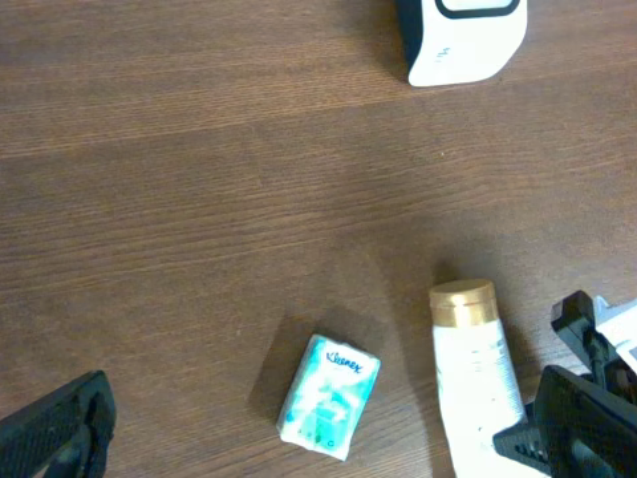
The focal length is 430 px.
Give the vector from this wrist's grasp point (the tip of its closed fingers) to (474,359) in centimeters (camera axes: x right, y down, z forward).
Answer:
(11.0, 5.1, 20.8)

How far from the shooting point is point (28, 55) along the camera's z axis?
1.090 feet

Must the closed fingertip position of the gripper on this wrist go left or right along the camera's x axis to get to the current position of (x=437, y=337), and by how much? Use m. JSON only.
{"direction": "right", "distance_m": 0.088}

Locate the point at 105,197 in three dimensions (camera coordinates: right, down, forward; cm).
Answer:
(-16.1, -3.2, 32.8)

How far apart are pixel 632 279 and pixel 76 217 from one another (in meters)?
0.482

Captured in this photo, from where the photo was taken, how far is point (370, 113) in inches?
14.64

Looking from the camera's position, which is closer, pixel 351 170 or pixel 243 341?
pixel 243 341

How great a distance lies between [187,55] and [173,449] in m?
0.305

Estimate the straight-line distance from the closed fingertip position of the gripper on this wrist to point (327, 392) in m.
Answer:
0.223

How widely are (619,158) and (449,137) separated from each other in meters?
0.178

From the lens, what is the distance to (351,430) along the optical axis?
305 mm

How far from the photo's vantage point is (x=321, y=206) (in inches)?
13.93

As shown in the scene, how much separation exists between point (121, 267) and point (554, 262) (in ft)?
1.192

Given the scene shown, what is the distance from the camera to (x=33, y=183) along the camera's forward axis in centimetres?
32.1

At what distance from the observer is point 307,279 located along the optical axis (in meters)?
0.344

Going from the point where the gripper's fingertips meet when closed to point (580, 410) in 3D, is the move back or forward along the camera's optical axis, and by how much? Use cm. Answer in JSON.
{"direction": "back", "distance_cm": 1.9}

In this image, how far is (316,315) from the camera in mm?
341

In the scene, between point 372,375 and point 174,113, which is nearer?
point 372,375

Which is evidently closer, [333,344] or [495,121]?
[333,344]

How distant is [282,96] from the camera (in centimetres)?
36.1

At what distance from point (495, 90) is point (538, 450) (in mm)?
303

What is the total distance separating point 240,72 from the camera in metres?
0.358

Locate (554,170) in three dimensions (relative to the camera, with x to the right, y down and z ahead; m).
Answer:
(0.219, -0.064, 0.394)

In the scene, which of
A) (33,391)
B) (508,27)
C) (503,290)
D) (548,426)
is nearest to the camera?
(548,426)

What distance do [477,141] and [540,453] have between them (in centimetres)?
25.4

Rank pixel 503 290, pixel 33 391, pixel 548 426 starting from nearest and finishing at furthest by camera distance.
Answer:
pixel 548 426 < pixel 33 391 < pixel 503 290

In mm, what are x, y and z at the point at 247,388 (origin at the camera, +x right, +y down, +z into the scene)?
(-53, 113, 325)
